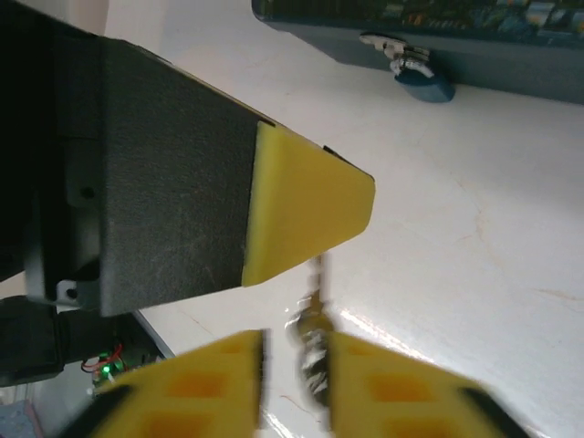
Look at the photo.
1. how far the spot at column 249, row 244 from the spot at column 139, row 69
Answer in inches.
1.5 inches.
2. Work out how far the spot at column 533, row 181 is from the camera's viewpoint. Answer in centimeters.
16.9 centimeters.
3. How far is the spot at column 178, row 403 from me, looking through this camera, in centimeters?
5.9 centimeters.
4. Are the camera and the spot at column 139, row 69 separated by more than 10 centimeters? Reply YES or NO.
NO.
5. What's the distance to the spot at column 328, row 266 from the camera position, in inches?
9.8 inches.
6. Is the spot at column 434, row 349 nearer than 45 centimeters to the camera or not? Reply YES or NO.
YES.
